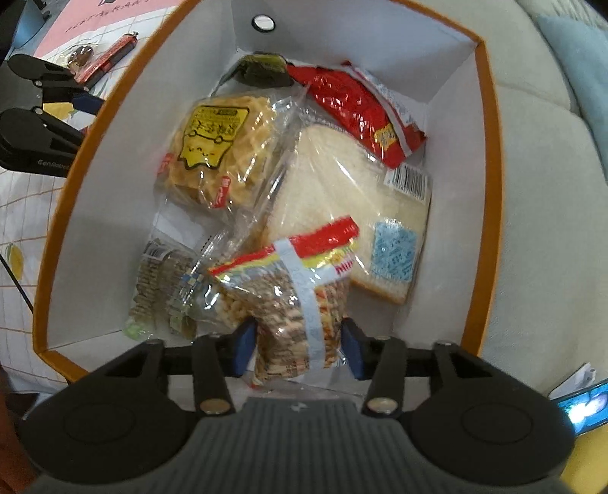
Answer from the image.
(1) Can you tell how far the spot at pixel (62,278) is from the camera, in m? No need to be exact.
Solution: 0.11 meters
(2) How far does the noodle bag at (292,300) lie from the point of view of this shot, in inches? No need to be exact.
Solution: 5 inches
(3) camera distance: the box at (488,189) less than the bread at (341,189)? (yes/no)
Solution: yes
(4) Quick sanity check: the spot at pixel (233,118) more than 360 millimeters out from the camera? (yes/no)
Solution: no
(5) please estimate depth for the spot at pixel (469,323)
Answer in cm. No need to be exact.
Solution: 12 centimeters
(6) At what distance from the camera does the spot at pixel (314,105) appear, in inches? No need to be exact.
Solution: 7 inches
